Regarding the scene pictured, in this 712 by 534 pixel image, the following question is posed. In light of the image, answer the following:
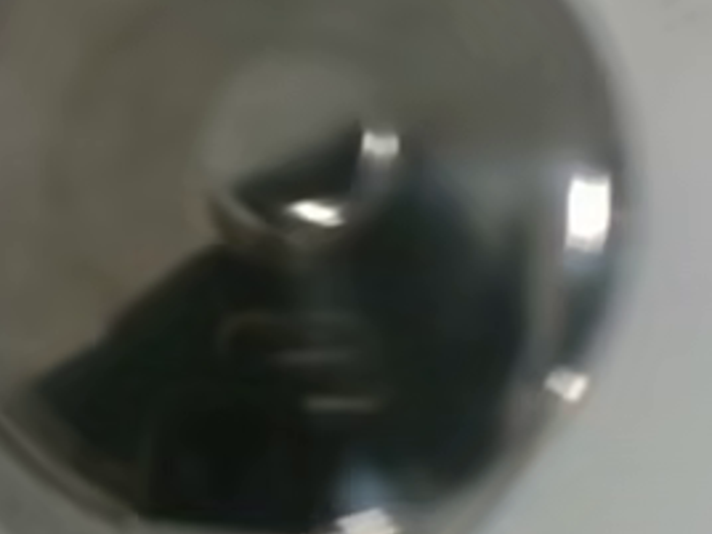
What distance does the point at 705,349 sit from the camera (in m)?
0.25

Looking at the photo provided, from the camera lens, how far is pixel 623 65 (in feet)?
0.85

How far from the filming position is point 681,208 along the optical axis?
0.26 m

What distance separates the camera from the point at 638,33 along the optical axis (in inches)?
10.30

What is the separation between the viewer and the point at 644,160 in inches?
10.12

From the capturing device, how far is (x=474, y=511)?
240 mm

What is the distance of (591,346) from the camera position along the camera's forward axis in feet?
0.79

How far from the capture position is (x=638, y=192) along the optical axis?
25.5 cm
